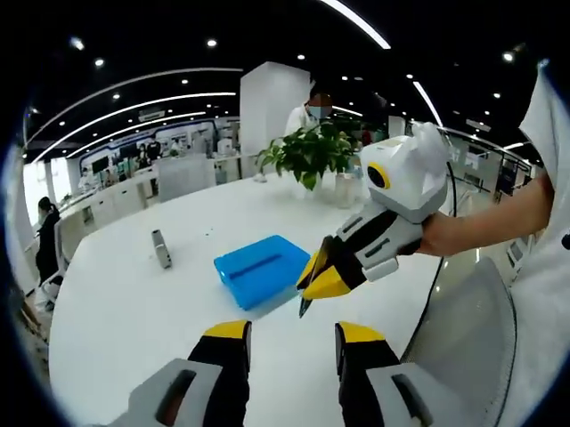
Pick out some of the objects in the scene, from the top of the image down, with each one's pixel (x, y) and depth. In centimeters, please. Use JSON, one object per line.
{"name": "green potted plant", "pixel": [307, 154], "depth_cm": 64.1}
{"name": "gray chair", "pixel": [189, 173], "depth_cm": 134.9}
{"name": "blue plastic box", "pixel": [255, 273], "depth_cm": 40.2}

